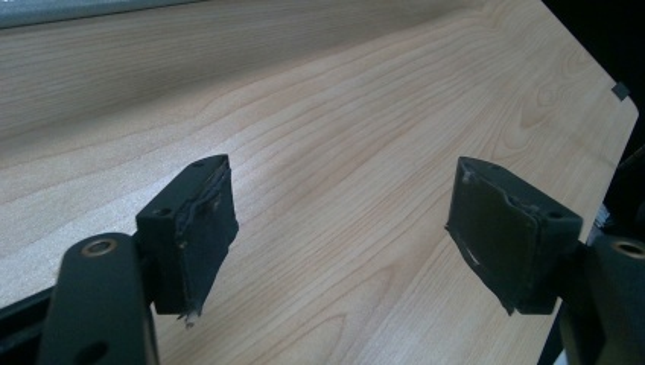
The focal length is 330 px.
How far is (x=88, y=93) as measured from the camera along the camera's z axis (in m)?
0.15

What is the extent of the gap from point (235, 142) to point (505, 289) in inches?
5.33

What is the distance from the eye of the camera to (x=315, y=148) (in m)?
0.19

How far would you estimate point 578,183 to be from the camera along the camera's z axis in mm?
302

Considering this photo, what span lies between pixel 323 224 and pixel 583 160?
30.5cm

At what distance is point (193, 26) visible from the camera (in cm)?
19.0

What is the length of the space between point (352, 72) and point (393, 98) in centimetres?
3.5

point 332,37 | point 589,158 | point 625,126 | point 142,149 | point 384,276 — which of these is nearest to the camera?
point 142,149

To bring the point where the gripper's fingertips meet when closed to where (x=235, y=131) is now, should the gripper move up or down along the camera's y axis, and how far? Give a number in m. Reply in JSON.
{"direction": "up", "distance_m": 0.022}

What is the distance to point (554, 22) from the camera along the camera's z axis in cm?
46.6

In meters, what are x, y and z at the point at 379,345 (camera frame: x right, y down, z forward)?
(0.027, 0.077, 0.156)

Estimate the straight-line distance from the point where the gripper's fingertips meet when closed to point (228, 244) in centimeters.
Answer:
4.2

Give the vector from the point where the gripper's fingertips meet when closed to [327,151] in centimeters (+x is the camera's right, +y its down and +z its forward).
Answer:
(-0.2, -1.4, 8.5)

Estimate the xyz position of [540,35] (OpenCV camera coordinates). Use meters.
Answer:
(0.280, -0.189, 0.421)

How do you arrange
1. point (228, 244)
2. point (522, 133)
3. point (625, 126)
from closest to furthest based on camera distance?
point (228, 244) < point (522, 133) < point (625, 126)

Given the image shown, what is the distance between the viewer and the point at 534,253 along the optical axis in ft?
0.23

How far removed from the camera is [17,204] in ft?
0.40

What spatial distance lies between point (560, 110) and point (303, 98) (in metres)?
0.31

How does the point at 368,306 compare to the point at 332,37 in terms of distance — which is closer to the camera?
the point at 368,306

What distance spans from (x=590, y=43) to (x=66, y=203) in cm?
67.0

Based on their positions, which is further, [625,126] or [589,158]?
[625,126]

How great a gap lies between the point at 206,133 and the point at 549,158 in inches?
11.65

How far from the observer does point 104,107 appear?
149mm

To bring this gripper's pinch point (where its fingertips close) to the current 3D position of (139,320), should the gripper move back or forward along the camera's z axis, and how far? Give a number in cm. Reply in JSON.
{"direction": "back", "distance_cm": 5.5}

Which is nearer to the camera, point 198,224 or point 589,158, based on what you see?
point 198,224

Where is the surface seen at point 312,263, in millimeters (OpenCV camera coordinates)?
(-5, 39, 160)

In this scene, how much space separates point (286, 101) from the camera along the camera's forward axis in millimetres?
195
